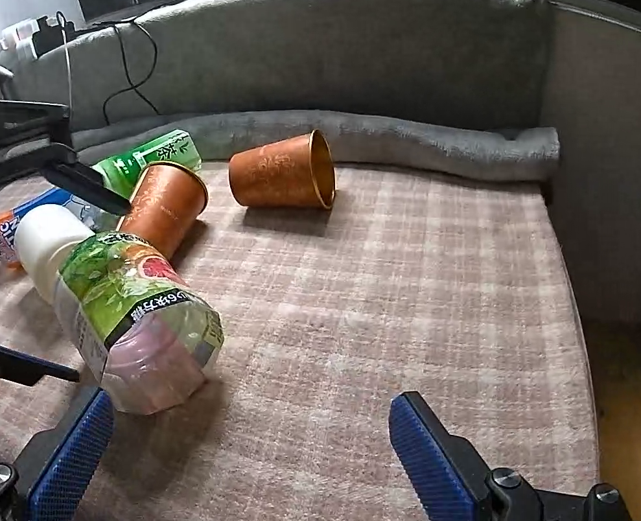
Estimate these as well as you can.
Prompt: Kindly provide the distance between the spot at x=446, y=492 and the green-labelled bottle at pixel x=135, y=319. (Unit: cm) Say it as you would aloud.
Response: Sixteen centimetres

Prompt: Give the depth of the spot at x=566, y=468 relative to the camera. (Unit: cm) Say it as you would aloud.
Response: Seventeen centimetres

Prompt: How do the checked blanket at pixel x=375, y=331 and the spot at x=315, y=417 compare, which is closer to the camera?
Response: The spot at x=315, y=417

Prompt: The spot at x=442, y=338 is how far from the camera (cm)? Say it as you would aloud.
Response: Twenty-five centimetres

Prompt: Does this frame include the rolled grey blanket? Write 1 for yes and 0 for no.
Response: 1

